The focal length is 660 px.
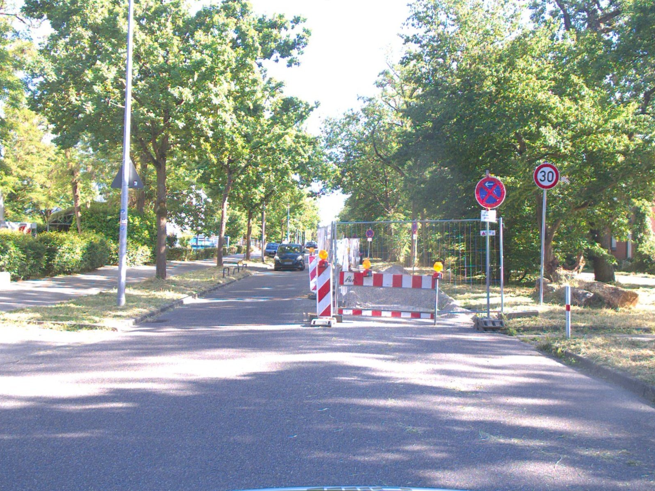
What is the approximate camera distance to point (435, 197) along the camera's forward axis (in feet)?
89.8

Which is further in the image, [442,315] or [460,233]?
[460,233]

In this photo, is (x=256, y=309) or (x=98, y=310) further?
(x=256, y=309)

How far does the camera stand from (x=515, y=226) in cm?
2638

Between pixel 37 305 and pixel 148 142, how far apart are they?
10717mm

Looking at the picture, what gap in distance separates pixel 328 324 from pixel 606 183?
11764mm

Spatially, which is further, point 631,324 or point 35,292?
point 35,292

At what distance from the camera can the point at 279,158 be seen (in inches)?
1502

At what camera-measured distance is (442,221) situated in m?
27.7

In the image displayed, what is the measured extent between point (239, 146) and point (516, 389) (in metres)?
20.2

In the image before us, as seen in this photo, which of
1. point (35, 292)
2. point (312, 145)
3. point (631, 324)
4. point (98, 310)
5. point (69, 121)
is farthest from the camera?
point (312, 145)

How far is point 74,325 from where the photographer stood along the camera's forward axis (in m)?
12.5

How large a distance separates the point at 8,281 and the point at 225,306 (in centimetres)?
820

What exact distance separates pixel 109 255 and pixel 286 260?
11.2 meters

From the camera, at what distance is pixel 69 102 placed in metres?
22.6

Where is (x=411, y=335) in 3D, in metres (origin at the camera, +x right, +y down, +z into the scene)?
(1.48, 1.52, 11.69)

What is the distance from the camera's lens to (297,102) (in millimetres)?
35443

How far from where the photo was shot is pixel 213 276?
28.5m

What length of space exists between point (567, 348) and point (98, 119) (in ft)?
53.3

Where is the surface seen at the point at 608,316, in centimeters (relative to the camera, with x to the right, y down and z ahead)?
(570, 137, 1344)

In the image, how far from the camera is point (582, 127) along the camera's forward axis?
2006 cm

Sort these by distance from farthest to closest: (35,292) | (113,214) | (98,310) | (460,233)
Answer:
(113,214) → (460,233) → (35,292) → (98,310)

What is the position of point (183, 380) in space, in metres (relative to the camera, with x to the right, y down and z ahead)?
(-1.68, 1.50, 7.71)
